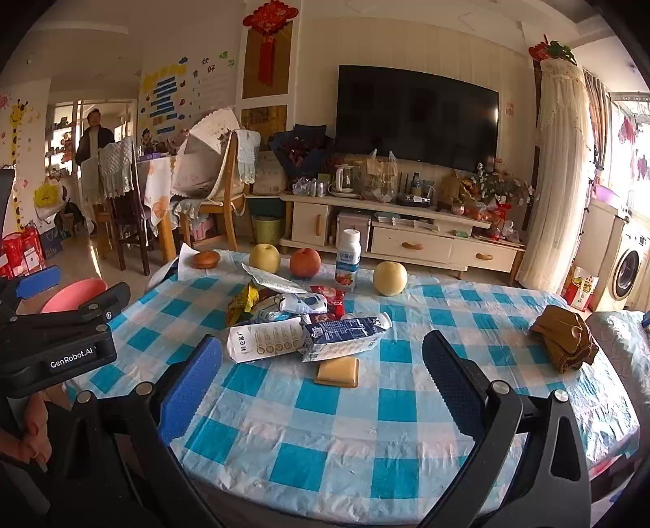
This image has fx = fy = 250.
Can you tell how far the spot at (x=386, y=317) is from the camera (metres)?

0.46

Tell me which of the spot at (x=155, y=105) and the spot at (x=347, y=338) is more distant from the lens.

spot at (x=155, y=105)

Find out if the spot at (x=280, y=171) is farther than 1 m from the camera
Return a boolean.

true

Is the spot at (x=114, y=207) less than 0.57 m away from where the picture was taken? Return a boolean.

false

